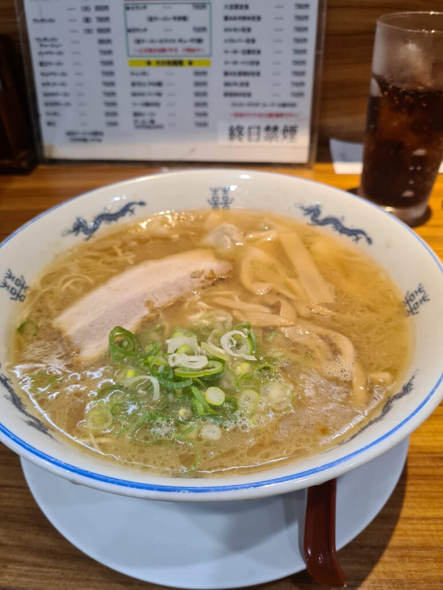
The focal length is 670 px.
[request] camera to point (38, 16) distance pls
(Unit: centimeters) Number only.
[reply] 44.5
[request] Need depth of the sliced chashu pork from the camera. (Unit: centimeters) Number only.
[reply] 34.4
[request] More than 67 cm between the camera and the ramen broth?
[reply] No
[request] Give me the range from the camera to point (198, 403). (Unit: centimeters) Number only.
[reply] 27.4
[request] I want to know how far the red plastic spoon is from the camera. (Unit: centimeters) Number only.
[reply] 25.1
[request] More than 19 cm between the camera and point (61, 223)?
[reply] Yes
